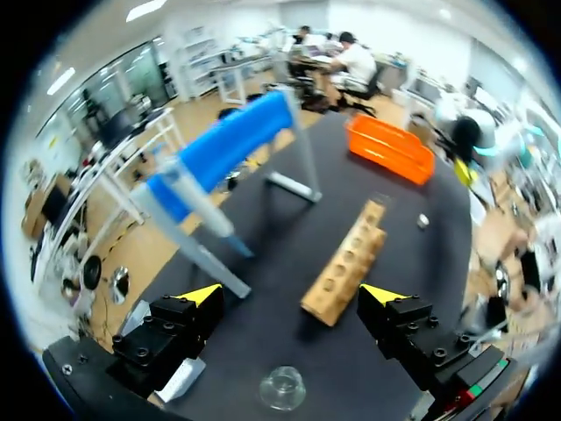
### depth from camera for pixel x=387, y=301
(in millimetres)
72mm.

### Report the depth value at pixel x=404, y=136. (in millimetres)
509mm from the camera.

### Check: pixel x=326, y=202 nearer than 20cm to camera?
no

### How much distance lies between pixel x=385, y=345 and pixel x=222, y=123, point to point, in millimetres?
About 274mm, straight-line.

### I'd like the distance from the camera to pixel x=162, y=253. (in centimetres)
About 125.9cm.

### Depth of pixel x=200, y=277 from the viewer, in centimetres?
About 37.4cm.

